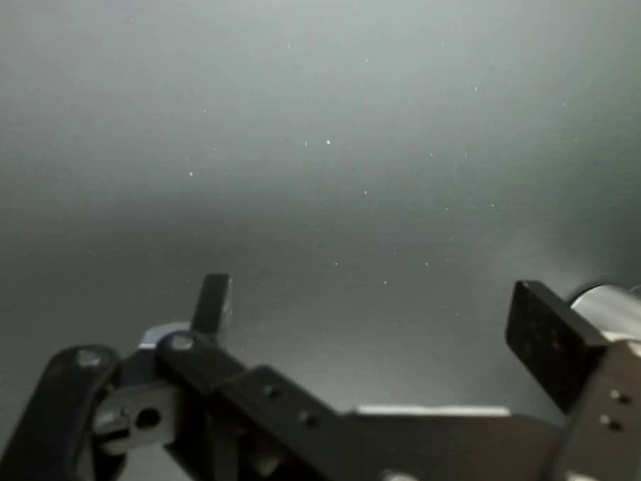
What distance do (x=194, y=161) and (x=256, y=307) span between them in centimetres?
14.7

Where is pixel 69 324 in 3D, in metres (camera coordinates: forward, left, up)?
(0.429, 0.215, -0.072)

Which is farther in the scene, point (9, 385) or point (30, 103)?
point (9, 385)

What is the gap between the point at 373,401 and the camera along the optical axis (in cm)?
55.3

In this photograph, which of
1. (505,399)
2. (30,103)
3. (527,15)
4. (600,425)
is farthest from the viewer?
(505,399)

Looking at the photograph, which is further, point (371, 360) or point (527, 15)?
point (371, 360)

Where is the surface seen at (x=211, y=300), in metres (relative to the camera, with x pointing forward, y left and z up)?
(0.137, 0.029, -0.016)

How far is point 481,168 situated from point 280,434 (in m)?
0.466

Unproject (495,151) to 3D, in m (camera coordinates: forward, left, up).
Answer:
(0.508, -0.164, 0.084)

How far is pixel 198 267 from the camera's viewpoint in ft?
1.475

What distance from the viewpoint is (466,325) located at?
0.560 meters

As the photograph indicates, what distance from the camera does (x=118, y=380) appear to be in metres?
0.105

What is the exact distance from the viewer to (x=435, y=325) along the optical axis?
54.7 centimetres

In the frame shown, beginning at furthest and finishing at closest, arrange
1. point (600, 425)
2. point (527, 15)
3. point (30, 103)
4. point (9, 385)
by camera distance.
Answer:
point (527, 15)
point (9, 385)
point (30, 103)
point (600, 425)

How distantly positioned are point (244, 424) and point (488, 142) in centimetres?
46.5

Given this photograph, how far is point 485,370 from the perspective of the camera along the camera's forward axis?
0.586 m

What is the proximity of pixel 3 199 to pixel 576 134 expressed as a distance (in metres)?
0.519

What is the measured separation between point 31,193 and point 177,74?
148 millimetres

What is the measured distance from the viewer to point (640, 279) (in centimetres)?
61.4

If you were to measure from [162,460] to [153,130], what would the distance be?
317 millimetres

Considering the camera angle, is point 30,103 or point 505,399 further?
point 505,399

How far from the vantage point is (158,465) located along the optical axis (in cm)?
49.8

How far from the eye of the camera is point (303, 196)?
46.1 cm
